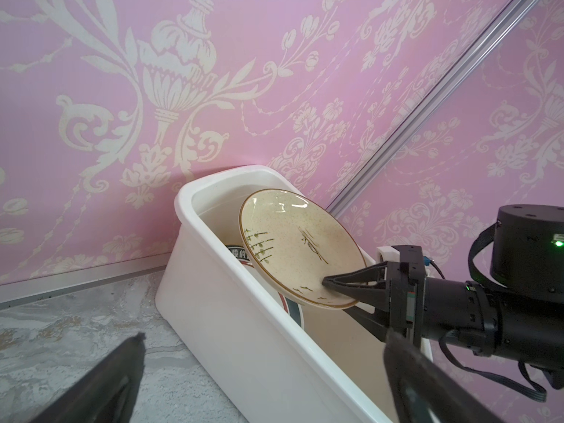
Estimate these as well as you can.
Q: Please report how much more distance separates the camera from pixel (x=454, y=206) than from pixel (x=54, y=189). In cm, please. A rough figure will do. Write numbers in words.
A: Forty-one centimetres.
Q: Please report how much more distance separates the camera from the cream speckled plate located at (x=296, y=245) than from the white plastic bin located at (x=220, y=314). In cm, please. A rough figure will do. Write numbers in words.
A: Eight centimetres.
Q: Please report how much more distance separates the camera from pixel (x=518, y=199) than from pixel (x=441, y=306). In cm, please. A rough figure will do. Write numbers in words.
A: Thirty-three centimetres.
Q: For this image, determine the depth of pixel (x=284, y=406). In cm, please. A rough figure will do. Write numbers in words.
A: Twenty-seven centimetres.
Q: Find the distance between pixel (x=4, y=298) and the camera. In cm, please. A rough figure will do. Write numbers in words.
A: Twenty-five centimetres.
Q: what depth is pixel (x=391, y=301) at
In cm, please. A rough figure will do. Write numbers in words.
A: Twenty-five centimetres.
